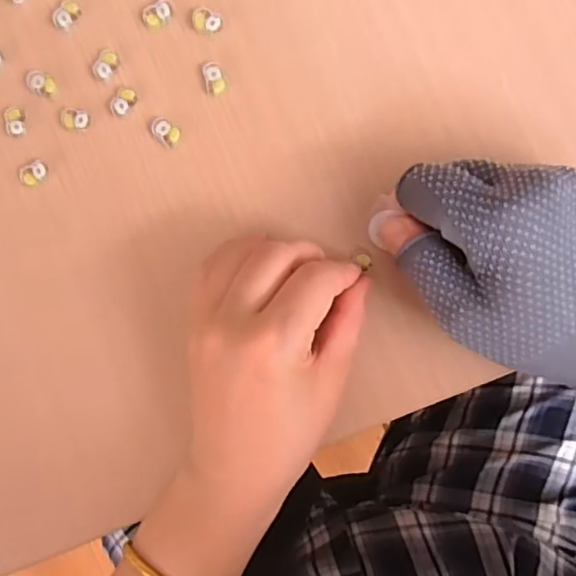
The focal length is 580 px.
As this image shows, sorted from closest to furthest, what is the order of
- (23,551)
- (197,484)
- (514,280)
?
(514,280) → (197,484) → (23,551)

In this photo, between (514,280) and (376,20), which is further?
(376,20)

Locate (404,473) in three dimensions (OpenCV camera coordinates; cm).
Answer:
(10.3, 16.8, 52.1)

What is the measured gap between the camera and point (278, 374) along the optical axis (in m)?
0.239

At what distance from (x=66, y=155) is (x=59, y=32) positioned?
65mm

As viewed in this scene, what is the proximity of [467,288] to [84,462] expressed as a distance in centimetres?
21.8

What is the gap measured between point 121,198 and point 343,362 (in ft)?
0.484

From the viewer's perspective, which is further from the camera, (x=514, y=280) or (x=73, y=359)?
(x=73, y=359)

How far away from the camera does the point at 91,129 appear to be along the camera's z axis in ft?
1.023

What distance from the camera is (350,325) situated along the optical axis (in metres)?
0.280

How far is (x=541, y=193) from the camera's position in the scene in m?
0.242

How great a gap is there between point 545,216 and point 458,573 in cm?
26.2

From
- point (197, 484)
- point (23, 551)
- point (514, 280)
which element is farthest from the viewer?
point (23, 551)

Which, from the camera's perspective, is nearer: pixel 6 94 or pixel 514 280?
pixel 514 280

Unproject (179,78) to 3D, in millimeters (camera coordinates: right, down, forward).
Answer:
(-59, -109, 311)

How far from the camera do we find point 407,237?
0.275 meters

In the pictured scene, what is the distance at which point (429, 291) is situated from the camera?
0.861ft

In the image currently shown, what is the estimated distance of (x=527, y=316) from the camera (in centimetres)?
24.5

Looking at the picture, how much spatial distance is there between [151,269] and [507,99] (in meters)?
0.203

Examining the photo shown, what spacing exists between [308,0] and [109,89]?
0.114 m

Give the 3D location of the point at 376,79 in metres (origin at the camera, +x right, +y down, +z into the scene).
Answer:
(0.044, -0.106, 0.311)

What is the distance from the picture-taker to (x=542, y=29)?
0.310 metres

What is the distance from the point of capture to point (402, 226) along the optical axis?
10.92 inches
